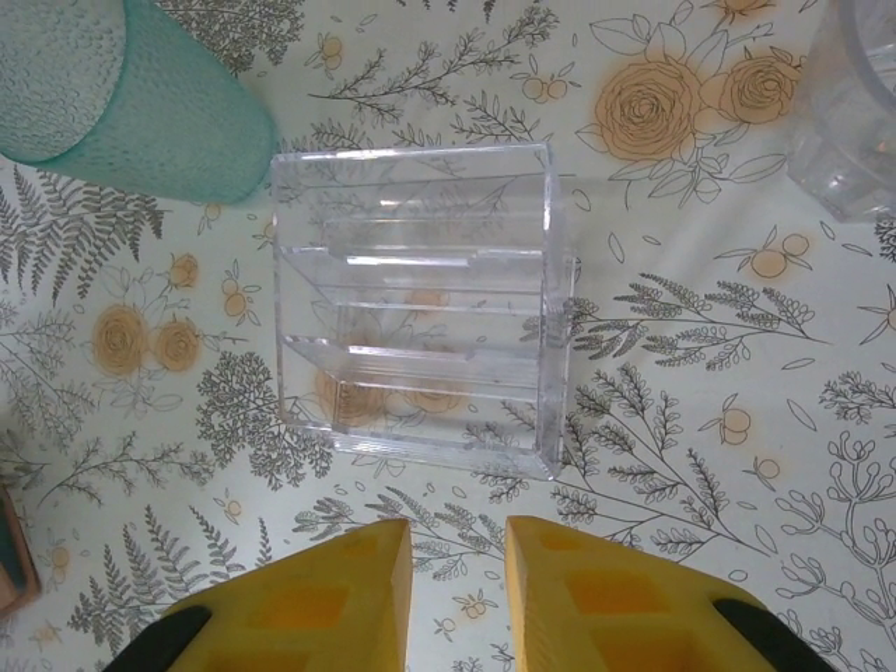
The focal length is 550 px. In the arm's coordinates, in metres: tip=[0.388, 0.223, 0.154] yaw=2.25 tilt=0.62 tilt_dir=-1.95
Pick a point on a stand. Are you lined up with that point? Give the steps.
Stand: pixel (420, 310)
Spot straight below the gripper: (563, 452)
Offset right in the image ≈ -0.062 m
Offset up in the image ≈ 0.062 m
Image right, in the arm's axes = (cos(yaw), sin(yaw)) = (cos(2.25), sin(2.25)) = (-0.628, 0.778)
Image up, in the arm's axes = (-sin(yaw), cos(yaw)) = (-0.778, -0.628)
Move = offset right × image right + offset up × image up = -0.062 × (-0.628, 0.778) + 0.062 × (-0.778, -0.628) = (-0.009, -0.087) m
Target = tip + move = (0.388, 0.223) + (-0.009, -0.087) = (0.379, 0.136) m
Length of the move = √((-0.009)² + (-0.087)²) = 0.087 m
Lined up (within 0.02 m)? 0.087 ≥ 0.02, so no
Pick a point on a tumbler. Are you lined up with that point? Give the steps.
Tumbler: pixel (140, 97)
Spot straight below the gripper: (563, 452)
Offset right in the image ≈ -0.130 m
Offset up in the image ≈ 0.129 m
Image right, in the arm's axes = (cos(yaw), sin(yaw)) = (cos(2.25), sin(2.25)) = (-0.628, 0.778)
Image up, in the arm's axes = (-sin(yaw), cos(yaw)) = (-0.778, -0.628)
Move = offset right × image right + offset up × image up = -0.130 × (-0.628, 0.778) + 0.129 × (-0.778, -0.628) = (-0.019, -0.182) m
Target = tip + move = (0.388, 0.223) + (-0.019, -0.182) = (0.369, 0.041) m
Length of the move = √((-0.019)² + (-0.182)²) = 0.183 m
Lined up (within 0.02 m)? 0.183 ≥ 0.02, so no
